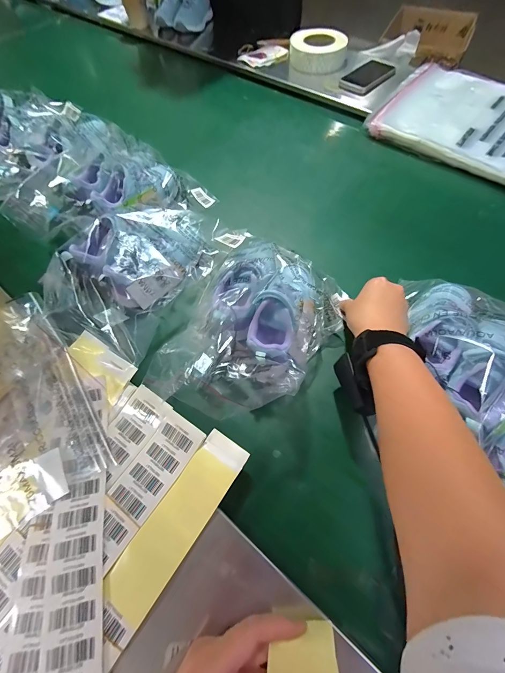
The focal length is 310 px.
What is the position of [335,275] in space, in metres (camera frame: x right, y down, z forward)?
(0.151, -0.111, 0.558)

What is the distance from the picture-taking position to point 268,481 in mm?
349

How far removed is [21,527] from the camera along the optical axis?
12.03 inches

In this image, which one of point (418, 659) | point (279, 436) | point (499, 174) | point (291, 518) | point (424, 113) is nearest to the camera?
point (418, 659)

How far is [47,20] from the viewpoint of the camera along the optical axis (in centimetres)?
101.1

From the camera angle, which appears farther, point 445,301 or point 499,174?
point 499,174

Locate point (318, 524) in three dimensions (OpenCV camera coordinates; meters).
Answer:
(0.072, 0.204, 0.331)

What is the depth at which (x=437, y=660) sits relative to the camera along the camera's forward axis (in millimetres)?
138

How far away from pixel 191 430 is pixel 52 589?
0.18m

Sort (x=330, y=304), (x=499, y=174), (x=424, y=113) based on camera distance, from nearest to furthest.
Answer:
(x=330, y=304)
(x=499, y=174)
(x=424, y=113)

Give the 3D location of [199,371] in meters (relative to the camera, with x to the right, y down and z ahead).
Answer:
(-0.065, 0.042, 0.375)

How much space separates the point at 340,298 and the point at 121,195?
0.39 m

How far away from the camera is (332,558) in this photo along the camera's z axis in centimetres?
31.5

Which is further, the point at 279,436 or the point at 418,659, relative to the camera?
the point at 279,436

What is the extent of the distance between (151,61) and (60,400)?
3.694 feet

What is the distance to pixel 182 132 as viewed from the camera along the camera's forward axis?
2.221ft

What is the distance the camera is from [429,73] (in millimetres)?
684

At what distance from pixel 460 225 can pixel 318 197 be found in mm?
253

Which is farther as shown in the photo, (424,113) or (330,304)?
(424,113)

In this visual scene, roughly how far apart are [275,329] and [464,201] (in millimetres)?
455

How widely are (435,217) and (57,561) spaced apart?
0.72 meters

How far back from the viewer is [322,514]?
335mm

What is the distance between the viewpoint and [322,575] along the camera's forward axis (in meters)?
0.31
